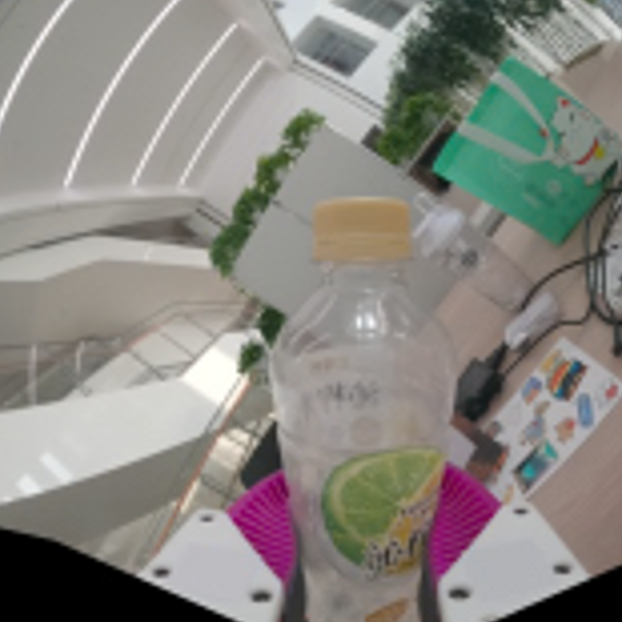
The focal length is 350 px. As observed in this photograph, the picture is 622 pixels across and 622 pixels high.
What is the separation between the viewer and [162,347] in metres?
5.364

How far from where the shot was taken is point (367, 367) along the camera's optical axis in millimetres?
90

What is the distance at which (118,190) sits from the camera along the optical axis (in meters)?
5.854

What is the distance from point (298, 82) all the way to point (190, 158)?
3.095m

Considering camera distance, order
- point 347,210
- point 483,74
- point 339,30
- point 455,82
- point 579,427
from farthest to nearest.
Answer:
point 339,30
point 455,82
point 483,74
point 579,427
point 347,210

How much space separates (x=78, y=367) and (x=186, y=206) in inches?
198.03

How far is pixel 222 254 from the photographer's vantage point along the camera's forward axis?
3.164 m

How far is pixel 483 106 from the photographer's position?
0.405 meters

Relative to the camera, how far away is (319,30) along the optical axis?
5867 millimetres

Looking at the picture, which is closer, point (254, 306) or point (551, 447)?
point (551, 447)

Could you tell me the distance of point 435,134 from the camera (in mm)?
2541

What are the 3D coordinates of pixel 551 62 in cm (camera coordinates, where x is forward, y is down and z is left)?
(198.2, -236.1, -205.7)

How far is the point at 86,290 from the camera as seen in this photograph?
4.870m

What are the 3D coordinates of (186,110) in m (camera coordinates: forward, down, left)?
(6.187, -4.197, 2.794)

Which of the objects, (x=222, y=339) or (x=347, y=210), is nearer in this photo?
(x=347, y=210)

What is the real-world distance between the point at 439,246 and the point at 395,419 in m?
0.438

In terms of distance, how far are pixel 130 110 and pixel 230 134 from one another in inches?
132.03

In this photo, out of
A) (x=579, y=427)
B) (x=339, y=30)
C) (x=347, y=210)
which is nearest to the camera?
(x=347, y=210)

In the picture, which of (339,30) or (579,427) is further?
(339,30)

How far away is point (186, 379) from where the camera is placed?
4.606m

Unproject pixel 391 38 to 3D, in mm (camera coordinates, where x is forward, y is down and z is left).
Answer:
(5363, -5586, -1342)

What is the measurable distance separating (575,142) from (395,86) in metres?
5.020

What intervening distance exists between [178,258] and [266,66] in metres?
5.032
